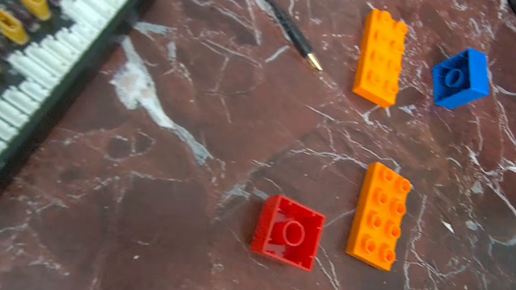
What's the end-to-end length of the orange oblong brick near x=385, y=187? -> 62 millimeters
Depth estimate for the orange oblong brick near x=385, y=187, please. -> 222 millimeters
